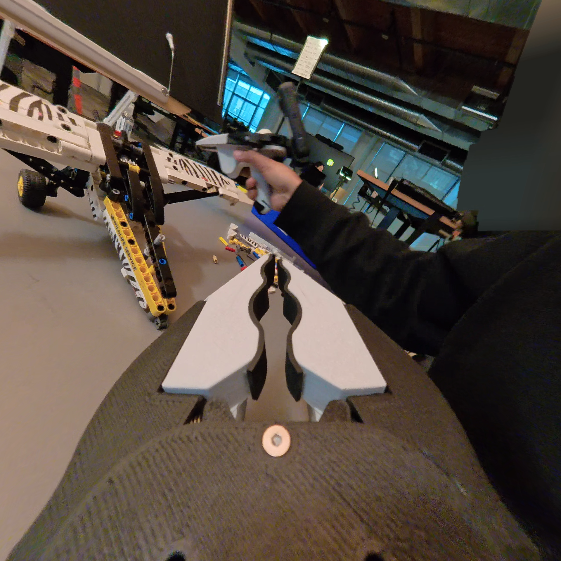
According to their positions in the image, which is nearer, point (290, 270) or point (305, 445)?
point (305, 445)

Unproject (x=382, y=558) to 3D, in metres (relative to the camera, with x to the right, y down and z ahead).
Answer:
(0.016, 0.043, 0.037)

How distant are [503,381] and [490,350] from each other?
0.105ft

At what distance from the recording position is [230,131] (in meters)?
2.201

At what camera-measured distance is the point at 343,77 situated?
16.066 feet

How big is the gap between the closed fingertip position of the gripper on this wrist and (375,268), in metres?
0.259

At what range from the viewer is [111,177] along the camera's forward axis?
174mm

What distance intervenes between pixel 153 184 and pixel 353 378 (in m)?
0.202

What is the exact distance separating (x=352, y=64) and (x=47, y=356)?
5.901 m

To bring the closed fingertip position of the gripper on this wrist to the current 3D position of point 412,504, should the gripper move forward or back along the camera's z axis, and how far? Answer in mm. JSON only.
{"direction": "back", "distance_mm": 111}

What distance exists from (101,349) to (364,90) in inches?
246.43

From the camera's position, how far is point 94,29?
1.051 feet

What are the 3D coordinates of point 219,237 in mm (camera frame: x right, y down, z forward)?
(-97, -68, 376)

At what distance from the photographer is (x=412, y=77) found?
155.04 inches

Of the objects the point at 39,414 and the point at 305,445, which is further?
the point at 39,414

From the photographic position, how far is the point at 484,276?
11.45 inches

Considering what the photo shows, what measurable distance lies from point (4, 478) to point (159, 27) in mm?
572

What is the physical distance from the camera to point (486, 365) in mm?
217

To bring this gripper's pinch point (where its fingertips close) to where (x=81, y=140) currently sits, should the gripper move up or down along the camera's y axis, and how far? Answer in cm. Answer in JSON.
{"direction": "up", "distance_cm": 8.6}

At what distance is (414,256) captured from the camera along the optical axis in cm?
36.6

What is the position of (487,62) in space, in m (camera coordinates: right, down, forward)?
(2.645, -2.787, 3.012)

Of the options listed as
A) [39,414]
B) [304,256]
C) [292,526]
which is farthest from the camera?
[304,256]

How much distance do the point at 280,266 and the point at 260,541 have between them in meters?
0.098

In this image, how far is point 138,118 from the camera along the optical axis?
4.225 meters

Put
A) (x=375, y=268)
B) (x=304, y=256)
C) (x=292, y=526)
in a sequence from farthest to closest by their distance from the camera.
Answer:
(x=304, y=256) → (x=375, y=268) → (x=292, y=526)

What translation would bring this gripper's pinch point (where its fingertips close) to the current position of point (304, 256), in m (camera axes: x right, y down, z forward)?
(0.053, -0.040, 0.381)

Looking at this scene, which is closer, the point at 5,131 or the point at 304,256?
the point at 5,131
